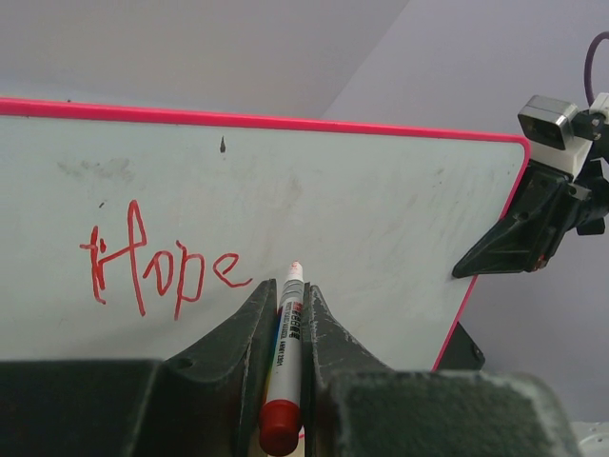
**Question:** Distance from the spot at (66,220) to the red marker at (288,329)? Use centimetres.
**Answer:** 12.0 cm

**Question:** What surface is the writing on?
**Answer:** A whiteboard with a red edge

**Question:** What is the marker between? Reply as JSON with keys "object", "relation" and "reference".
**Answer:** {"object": "marker", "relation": "between", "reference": "gripper fingers"}

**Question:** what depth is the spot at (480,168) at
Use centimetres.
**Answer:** 29.8 cm

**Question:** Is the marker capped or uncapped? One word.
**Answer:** Uncapped

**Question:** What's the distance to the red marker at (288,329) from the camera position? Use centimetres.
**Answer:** 11.6 cm

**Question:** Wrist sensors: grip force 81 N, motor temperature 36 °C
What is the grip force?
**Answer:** The grip force is 81 N.

